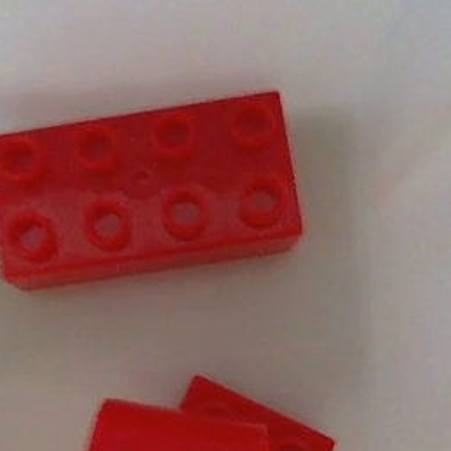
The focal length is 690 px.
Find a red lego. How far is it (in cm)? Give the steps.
Pixel: (176, 187)
Endpoints: (130, 115), (154, 268)
Span in pixels = √((154 − 130)² + (268 − 115)²) = 155 px
Physical span ≈ 3.2 cm
Distance = focal length × physical span ÷ span in pixels = 690 × 3.2 ÷ 155 = 14.2 cm
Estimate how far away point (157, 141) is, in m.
0.14
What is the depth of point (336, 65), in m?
0.13
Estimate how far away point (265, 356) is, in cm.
15.7
